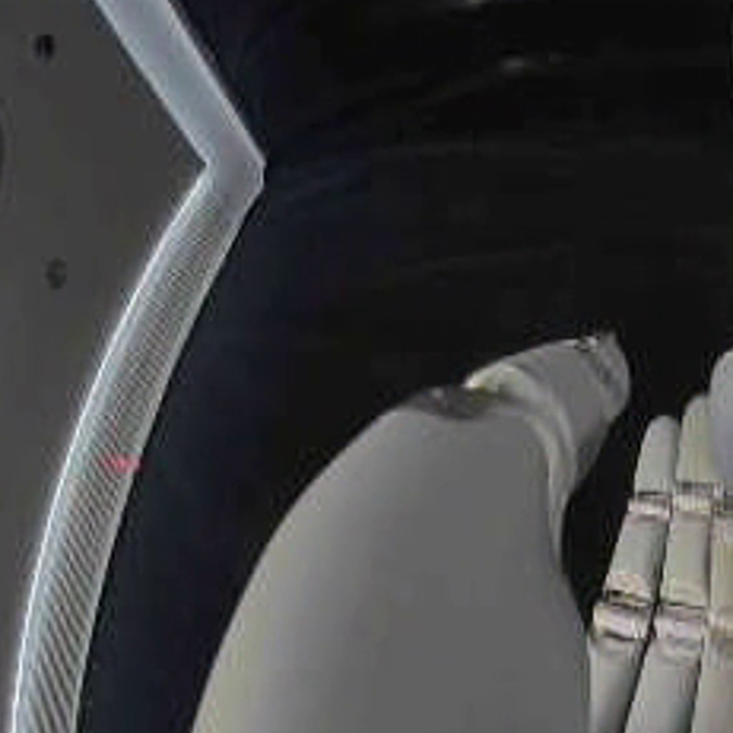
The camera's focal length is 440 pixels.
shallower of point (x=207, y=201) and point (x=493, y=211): Point (x=493, y=211)
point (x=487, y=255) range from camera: 0.98m
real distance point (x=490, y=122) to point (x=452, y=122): 0.14m
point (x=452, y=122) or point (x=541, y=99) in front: Point (x=541, y=99)
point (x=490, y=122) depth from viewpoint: 1.21m
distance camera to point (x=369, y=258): 1.21m
